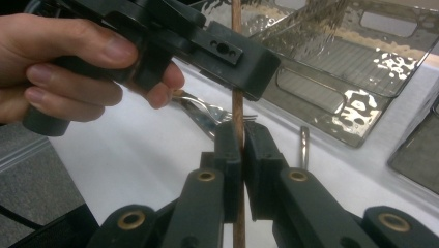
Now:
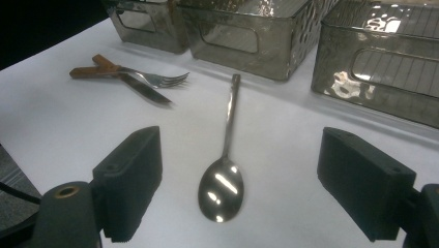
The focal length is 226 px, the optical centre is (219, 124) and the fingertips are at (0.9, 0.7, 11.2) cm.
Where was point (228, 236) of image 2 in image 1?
out of view
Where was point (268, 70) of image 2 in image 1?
[341, 132]
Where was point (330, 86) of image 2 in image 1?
[417, 170]
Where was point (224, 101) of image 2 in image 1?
[293, 156]
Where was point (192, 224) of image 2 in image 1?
out of view
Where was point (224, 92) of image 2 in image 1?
[292, 145]
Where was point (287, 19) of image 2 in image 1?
[385, 97]
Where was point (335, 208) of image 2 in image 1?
out of view
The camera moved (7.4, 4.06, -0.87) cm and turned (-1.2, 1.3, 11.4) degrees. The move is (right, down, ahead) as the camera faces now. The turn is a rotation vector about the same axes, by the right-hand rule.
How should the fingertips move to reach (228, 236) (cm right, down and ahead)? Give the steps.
Match in image 1: out of view, so can't triangulate
Estimated depth ≈ 16.1 cm
Right of the camera = (x - centre x) · depth / focal length = (228 - 219) · 16.1 / 226 = 0.6 cm
Down from the camera = (y - centre y) · depth / focal length = (236 - 124) · 16.1 / 226 = 8.0 cm
Offset = (right, down, depth) - fingertips = (0.6, 8.0, 16.1) - (0.9, 0.7, 11.2) = (-0.3, 7.3, 4.9) cm
Would the fingertips close on that exact spot? no
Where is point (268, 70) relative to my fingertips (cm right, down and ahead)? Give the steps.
Match in image 1: (341, 132)
Lens distortion: small
Without the rotation = (341, 132) rotated by (1.2, -1.3, -11.4) degrees = (333, 104)
Parallax in x = 333 - 268 = 65 px
Pixels from centre = 333 - 219 = 114 px
Depth = (focal length · move right - pixels from centre · move ahead) / parallax = (226 · 7.4 - 114 · (-0.87)) / 65 = (1672.4 - (-99.18)) / 65 = 1771.58 / 65 = 27.3 cm
Right of the camera = (x - centre x) · depth / focal length = (268 - 219) · 27.3 / 226 = 5.9 cm
Down from the camera = (y - centre y) · depth / focal length = (70 - 124) · 27.3 / 226 = -6.5 cm
Offset = (right, down, depth) - fingertips = (5.9, -6.5, 27.3) - (0.9, 0.7, 11.2) = (5.0, -7.2, 16.1) cm
Would the fingertips close on that exact spot? no
